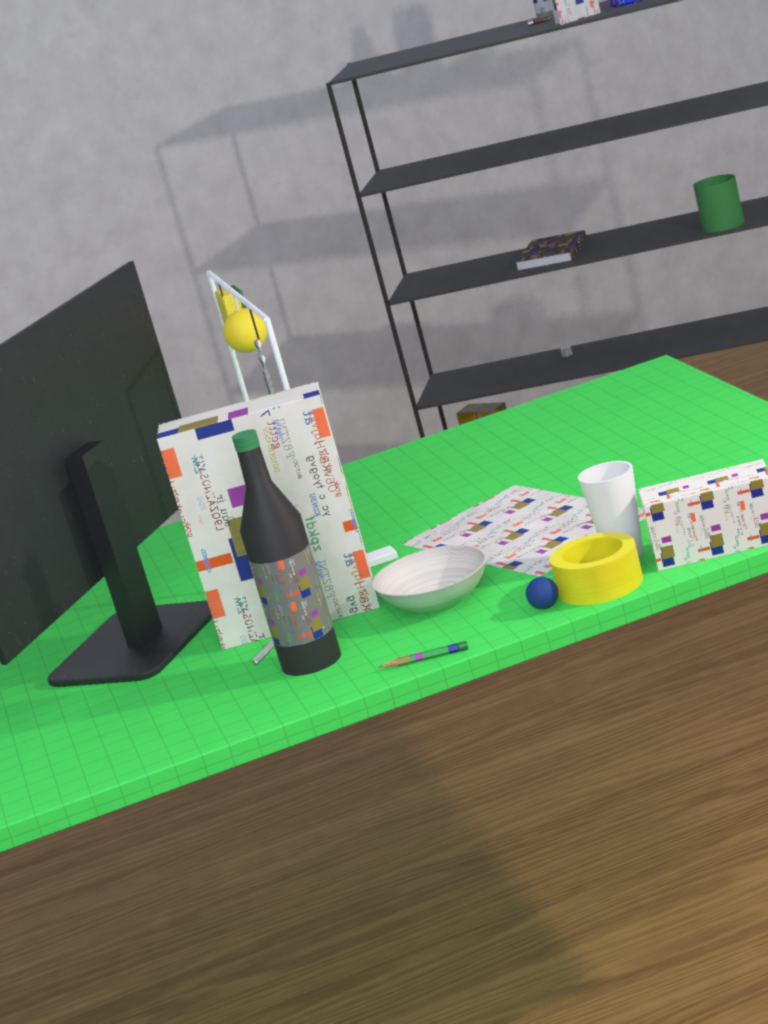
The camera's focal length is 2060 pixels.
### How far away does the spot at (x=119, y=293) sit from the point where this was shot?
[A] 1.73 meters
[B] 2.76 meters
[B] 2.76 meters

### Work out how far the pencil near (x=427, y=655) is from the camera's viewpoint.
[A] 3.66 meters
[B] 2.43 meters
[B] 2.43 meters

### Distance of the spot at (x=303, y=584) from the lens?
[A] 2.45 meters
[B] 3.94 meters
[A] 2.45 meters

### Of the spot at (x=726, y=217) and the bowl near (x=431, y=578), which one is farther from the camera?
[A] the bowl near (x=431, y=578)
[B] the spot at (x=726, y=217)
[B] the spot at (x=726, y=217)

